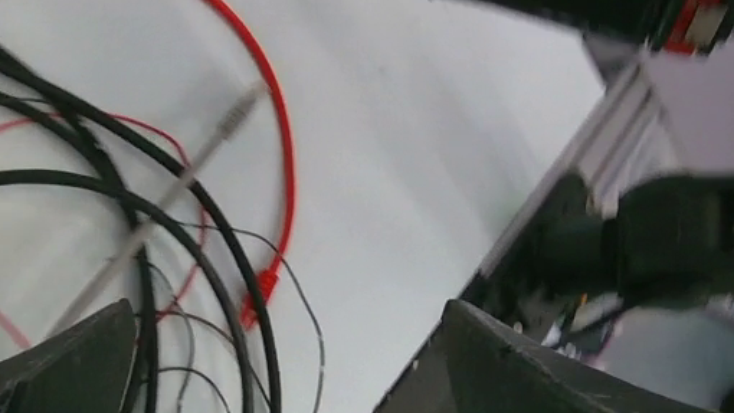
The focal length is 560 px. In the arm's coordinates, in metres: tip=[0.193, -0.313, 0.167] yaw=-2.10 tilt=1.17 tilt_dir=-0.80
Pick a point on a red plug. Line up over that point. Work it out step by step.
Red plug: at (266, 279)
Where the gripper would land: (121, 339)
Gap right in the picture ≈ 0.080 m
Gap up in the picture ≈ 0.035 m
Picture right, in the arm's axes = (cos(yaw), sin(yaw)) = (cos(-2.10), sin(-2.10)) = (-0.505, -0.863)
Picture up, in the arm's axes = (-sin(yaw), cos(yaw)) = (0.863, -0.505)
Move = gap right · picture right + gap up · picture up = 0.080 · (-0.505, -0.863) + 0.035 · (0.863, -0.505) = (-0.010, -0.087) m
Target = tip + move = (0.193, -0.313) + (-0.010, -0.087) = (0.183, -0.400) m
Length of the move = √((-0.010)² + (-0.087)²) = 0.088 m
Lined up already (within 0.02 m)? 0.088 ≥ 0.02, so no
